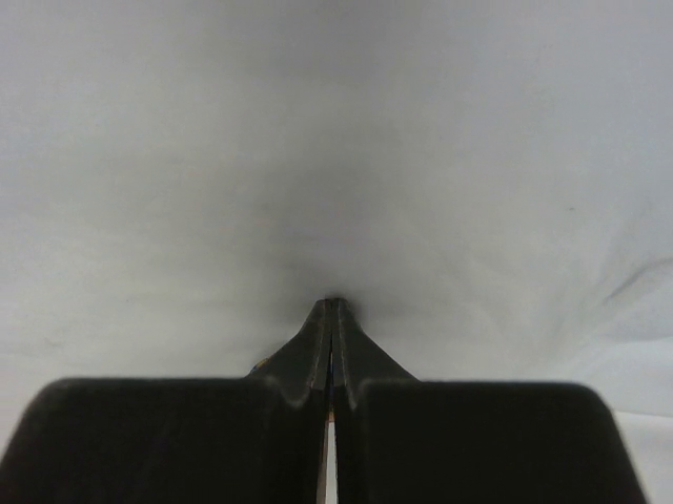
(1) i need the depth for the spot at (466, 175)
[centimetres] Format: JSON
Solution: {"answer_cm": 12.3}
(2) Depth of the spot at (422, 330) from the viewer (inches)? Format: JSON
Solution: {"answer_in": 6.0}
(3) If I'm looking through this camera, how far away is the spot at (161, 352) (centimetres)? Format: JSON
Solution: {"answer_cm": 16.7}
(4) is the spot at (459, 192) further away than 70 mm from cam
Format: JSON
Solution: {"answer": true}
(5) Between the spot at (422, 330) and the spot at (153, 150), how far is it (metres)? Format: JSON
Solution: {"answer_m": 0.110}
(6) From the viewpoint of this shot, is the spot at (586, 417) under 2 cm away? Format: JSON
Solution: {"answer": false}
